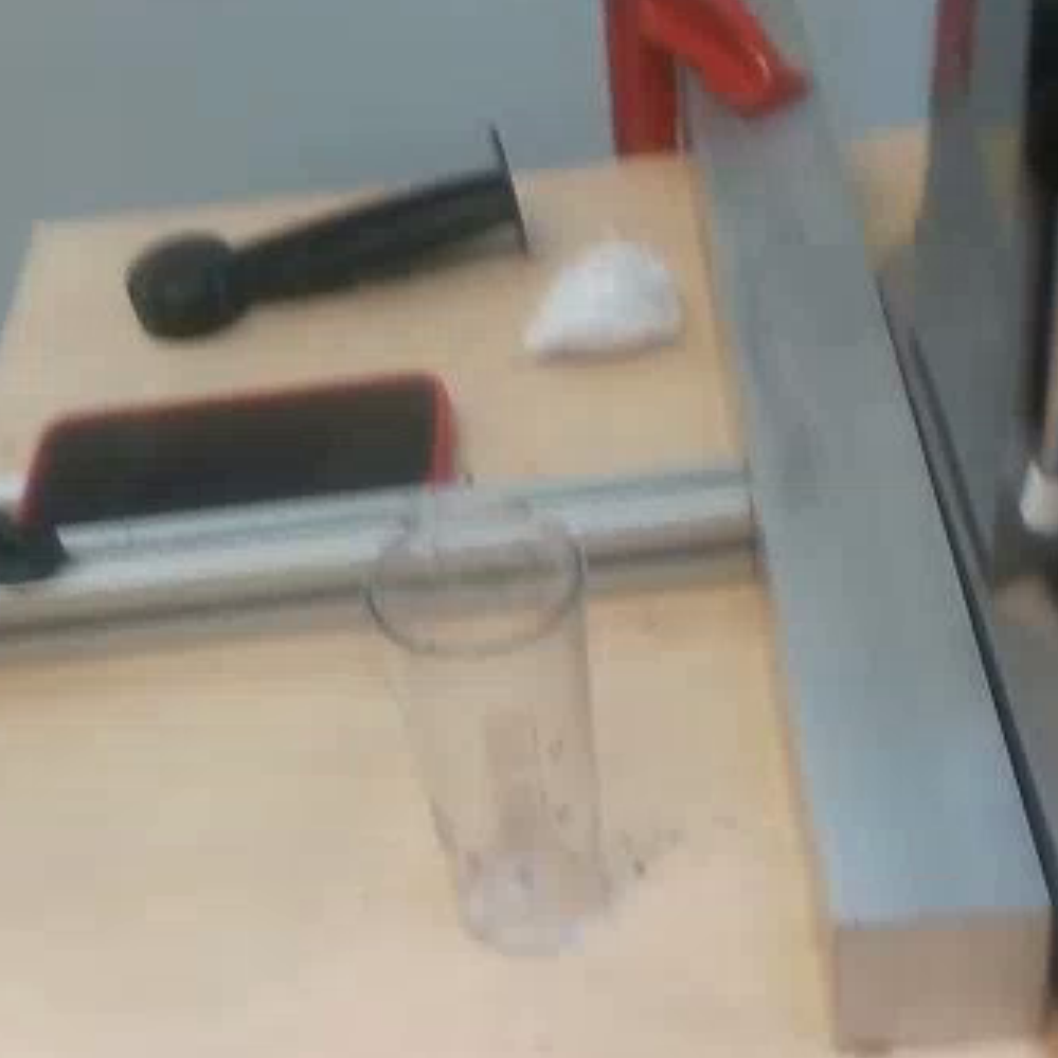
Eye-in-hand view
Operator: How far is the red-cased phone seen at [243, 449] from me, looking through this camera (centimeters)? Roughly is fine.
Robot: 66 cm
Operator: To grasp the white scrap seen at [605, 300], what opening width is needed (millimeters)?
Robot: 52 mm
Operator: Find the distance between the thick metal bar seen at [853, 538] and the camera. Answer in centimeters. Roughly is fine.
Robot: 54 cm
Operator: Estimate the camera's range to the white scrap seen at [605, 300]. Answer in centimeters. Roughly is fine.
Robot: 68 cm
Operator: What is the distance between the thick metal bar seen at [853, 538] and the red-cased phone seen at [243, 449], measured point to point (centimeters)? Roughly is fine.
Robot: 23 cm
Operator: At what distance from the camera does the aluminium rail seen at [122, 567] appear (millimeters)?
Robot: 601 mm
